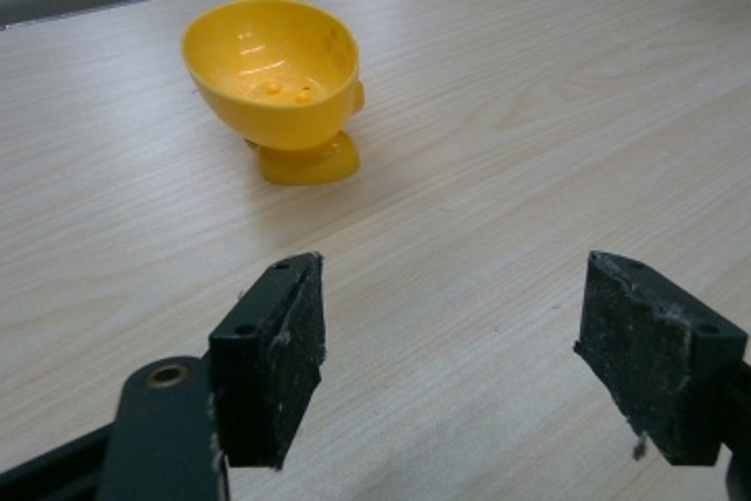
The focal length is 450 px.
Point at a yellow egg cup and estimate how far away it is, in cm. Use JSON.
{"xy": [272, 51], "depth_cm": 23.9}
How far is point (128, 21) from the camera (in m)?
0.38
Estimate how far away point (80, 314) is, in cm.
17.4
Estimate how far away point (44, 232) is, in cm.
20.5
